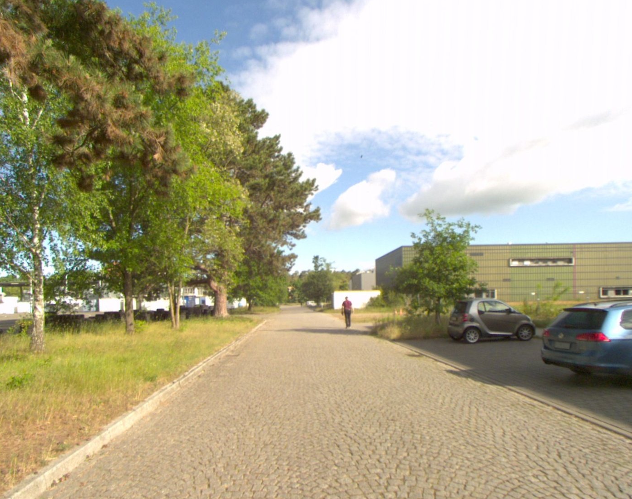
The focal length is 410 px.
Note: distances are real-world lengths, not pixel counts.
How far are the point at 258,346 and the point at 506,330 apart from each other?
8868 millimetres

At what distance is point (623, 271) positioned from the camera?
237 feet

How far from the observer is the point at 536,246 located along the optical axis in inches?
2838

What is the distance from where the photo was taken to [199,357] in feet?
35.6

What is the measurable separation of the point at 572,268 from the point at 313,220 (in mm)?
60169

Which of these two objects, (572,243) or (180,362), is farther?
(572,243)

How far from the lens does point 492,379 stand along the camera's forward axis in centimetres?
878

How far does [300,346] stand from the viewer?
1476cm

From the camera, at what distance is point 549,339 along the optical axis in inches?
317

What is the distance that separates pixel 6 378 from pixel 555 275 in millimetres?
79340

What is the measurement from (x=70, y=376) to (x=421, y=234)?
16.0m

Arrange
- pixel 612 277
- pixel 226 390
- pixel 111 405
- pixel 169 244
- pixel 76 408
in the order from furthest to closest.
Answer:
1. pixel 612 277
2. pixel 169 244
3. pixel 226 390
4. pixel 111 405
5. pixel 76 408

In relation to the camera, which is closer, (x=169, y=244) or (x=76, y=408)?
(x=76, y=408)

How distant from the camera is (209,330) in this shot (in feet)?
63.8

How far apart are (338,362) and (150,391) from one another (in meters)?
5.35

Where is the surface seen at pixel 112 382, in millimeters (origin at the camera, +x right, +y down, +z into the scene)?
(-3396, 2212, 6483)

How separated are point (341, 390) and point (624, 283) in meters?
82.7

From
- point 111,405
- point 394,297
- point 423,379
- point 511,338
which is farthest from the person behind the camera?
point 394,297

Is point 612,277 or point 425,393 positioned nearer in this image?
point 425,393

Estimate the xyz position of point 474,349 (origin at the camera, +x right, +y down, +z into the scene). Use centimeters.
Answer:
(517, 332, 1347)

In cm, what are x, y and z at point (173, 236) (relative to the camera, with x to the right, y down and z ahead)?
(-567, -48, 1626)

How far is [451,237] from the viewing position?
18472 mm

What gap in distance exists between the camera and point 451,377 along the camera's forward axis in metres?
9.00
